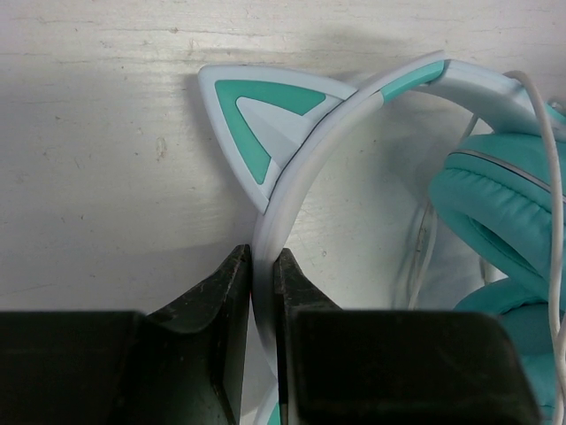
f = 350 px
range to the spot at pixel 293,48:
13.8 cm
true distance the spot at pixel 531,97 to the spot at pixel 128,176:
14.7 cm
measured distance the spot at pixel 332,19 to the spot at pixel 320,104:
5.0 cm
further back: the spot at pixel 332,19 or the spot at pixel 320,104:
The spot at pixel 332,19
